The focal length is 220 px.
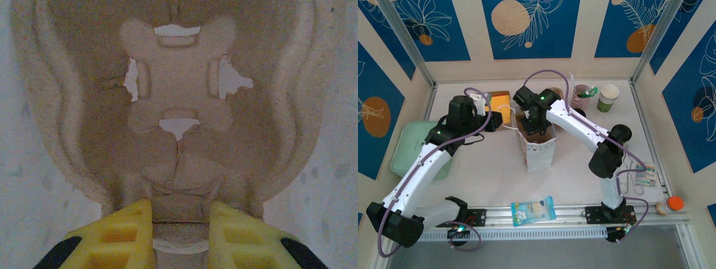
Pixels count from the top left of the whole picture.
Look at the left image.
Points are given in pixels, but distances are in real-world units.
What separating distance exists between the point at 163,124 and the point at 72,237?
2.72 inches

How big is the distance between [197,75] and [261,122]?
4.1 centimetres

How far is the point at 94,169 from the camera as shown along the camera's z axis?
0.308ft

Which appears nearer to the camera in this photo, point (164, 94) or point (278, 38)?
point (278, 38)

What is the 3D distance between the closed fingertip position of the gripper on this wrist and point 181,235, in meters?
0.01

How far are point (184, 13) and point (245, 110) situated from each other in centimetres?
5.2

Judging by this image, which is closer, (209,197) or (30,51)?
(30,51)

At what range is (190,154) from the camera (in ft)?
0.35

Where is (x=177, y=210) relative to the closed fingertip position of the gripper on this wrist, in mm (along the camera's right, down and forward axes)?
(-1, 0, 4)

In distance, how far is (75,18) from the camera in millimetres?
81

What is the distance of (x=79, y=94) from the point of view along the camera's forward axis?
0.271 ft

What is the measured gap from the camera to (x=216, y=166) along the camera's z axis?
0.10 meters

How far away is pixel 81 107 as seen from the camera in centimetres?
8.4

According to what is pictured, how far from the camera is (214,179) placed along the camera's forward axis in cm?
10.2

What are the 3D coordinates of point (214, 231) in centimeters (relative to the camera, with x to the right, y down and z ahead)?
(1.1, 3.0, 6.8)

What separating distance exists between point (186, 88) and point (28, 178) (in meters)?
0.24

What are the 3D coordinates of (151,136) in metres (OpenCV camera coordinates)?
(-0.014, 0.001, 0.116)

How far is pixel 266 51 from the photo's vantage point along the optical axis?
0.08m

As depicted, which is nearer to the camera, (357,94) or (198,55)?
(198,55)

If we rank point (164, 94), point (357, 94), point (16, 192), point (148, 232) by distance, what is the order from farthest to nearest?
1. point (16, 192)
2. point (357, 94)
3. point (164, 94)
4. point (148, 232)

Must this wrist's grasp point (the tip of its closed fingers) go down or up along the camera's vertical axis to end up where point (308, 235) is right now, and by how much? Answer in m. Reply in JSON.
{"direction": "down", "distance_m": 0.093}

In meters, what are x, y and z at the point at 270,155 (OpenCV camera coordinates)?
(0.039, 0.009, 0.092)

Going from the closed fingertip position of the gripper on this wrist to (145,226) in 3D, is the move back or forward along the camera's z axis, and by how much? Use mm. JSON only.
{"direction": "back", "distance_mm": 24}

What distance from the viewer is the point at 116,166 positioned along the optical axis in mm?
103

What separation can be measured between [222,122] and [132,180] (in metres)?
0.05

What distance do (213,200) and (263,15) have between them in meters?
0.08

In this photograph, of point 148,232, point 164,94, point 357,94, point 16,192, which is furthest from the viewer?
point 16,192
